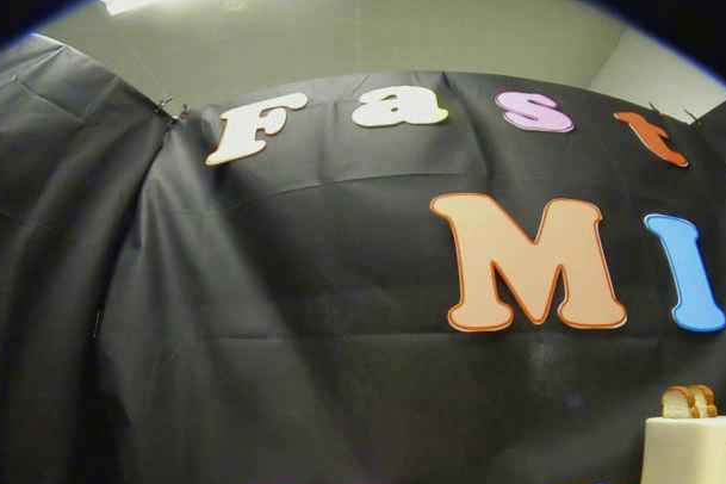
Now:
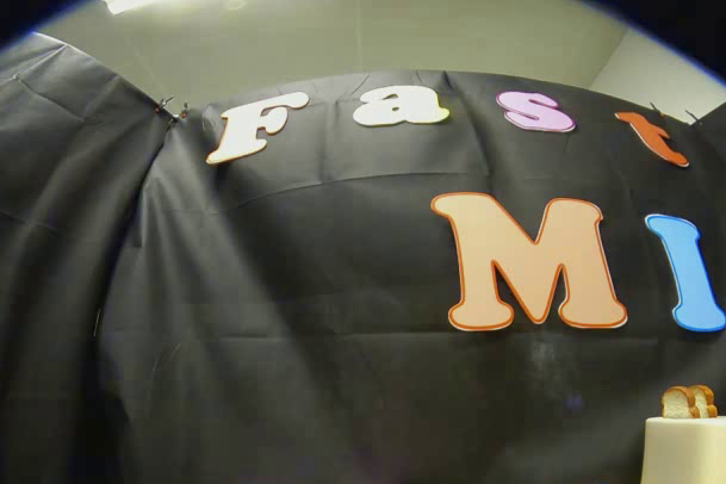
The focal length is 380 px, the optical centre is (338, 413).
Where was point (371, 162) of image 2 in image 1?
[370, 163]
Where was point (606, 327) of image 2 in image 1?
[605, 327]
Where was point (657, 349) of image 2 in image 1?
[657, 349]
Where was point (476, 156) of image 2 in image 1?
[475, 157]
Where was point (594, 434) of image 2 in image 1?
[594, 434]
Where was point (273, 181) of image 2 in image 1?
[272, 182]
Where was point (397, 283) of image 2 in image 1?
[396, 284]
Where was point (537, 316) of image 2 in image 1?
[536, 317]
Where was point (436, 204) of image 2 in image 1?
[435, 205]
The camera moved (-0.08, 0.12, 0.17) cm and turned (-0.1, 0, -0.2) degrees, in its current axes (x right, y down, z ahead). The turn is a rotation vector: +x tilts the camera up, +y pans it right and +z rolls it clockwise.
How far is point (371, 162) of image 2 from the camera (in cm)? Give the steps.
Same point in image 1: (370, 163)
Lens distortion: too large to triangulate
Depth ≈ 73.2 cm
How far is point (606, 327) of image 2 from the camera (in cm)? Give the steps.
Same point in image 1: (605, 327)
Lens distortion: too large to triangulate
Depth ≈ 63.2 cm
